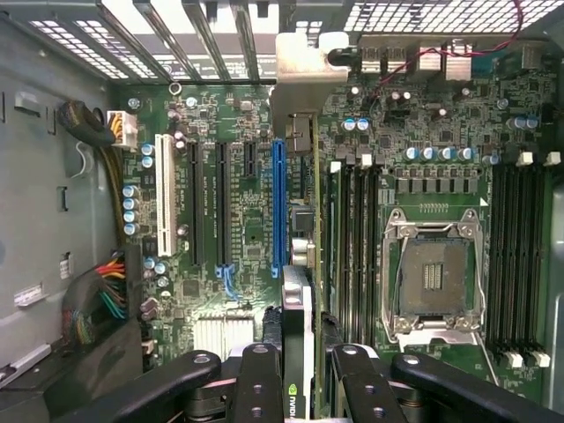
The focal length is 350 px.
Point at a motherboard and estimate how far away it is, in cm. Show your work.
Location: (434, 181)
Opposite edges: (141, 245), (548, 230)
Size in the image = √((548 − 141)² + (245 − 230)²) = 407 px
True size ≈ 30.6 cm
Depth = focal length × true size ÷ size in the image = 350 × 30.6 ÷ 407 = 26.3 cm
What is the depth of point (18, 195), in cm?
16.4
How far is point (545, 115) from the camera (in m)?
0.254
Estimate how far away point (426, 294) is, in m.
0.261
